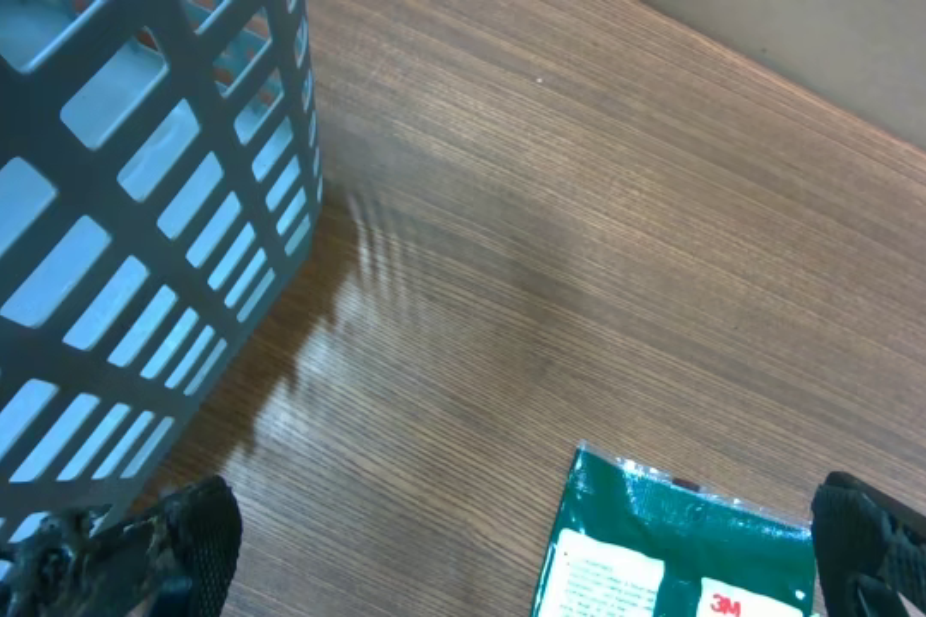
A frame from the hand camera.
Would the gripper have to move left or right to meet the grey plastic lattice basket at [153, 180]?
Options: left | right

left

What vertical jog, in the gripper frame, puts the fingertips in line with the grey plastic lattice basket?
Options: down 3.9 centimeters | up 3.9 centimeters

up 3.9 centimeters

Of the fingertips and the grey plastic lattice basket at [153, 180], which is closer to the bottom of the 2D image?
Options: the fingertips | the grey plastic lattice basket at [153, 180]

the fingertips

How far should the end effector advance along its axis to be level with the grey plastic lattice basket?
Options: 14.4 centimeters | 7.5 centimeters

7.5 centimeters

